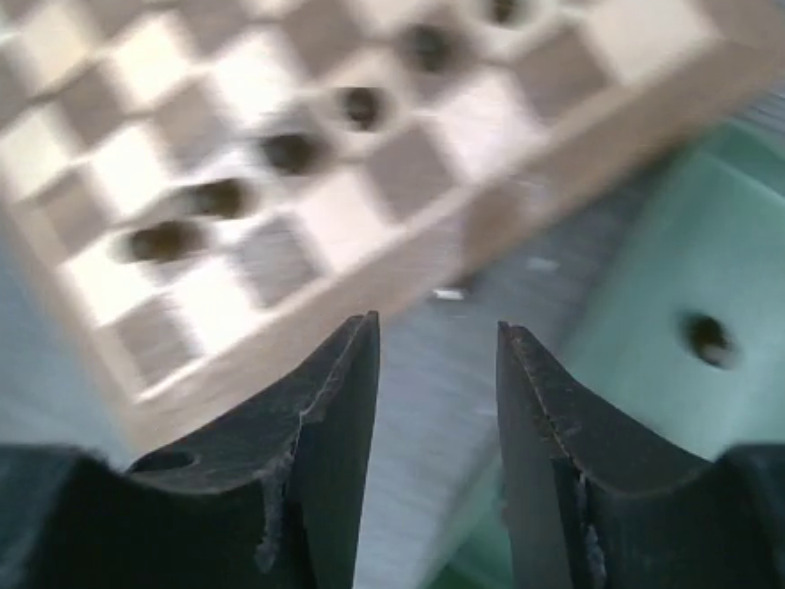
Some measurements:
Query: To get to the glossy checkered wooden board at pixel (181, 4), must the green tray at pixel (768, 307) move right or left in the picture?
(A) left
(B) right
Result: (A) left
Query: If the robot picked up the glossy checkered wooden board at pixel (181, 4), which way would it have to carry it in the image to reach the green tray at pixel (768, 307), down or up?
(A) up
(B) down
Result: (B) down
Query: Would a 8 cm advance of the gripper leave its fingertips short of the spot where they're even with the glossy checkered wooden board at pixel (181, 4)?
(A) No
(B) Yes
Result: (B) Yes
